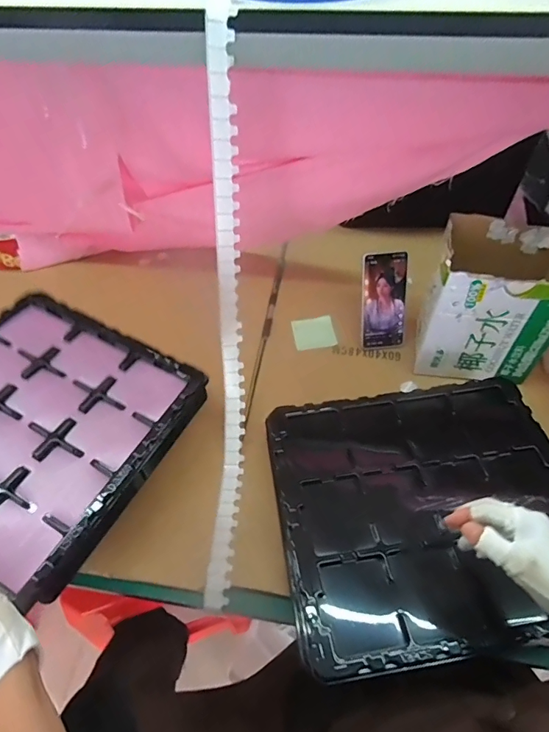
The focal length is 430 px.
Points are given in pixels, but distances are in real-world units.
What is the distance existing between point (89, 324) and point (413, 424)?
505mm

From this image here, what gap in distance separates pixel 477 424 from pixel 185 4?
59.6 centimetres

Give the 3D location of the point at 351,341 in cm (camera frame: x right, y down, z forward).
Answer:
(14.1, -4.0, 80.2)

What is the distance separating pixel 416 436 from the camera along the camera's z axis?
598 millimetres

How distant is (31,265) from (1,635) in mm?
776

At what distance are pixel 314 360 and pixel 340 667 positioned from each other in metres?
0.50

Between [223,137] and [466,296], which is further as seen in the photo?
[466,296]

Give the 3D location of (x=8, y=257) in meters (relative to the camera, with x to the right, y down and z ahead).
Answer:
(-0.563, -0.225, 0.928)

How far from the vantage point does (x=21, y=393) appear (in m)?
0.59

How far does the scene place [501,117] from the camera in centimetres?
63.3

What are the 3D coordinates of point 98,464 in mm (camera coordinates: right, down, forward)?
(-223, 127, 533)

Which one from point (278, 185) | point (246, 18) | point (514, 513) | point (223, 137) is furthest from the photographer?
point (278, 185)

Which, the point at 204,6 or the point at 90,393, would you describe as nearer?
the point at 204,6

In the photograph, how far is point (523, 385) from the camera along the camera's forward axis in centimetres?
76.0

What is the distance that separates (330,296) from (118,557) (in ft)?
1.94

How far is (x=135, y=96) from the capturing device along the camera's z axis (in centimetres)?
70.9

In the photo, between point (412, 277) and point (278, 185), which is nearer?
point (278, 185)

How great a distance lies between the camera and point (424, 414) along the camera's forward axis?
0.62 m

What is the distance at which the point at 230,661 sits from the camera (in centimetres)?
102.6

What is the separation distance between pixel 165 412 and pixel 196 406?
0.14 meters

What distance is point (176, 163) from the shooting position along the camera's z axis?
782 millimetres

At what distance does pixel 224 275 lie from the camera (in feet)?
1.97

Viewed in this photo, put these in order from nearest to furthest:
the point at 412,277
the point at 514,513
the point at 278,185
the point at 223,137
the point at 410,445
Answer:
the point at 514,513
the point at 223,137
the point at 410,445
the point at 278,185
the point at 412,277
